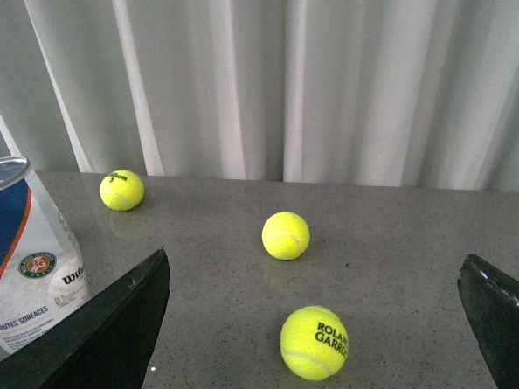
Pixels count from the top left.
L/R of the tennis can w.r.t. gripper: Left.
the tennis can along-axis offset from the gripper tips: 12.2 cm.
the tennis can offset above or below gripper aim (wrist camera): 14.1 cm down.
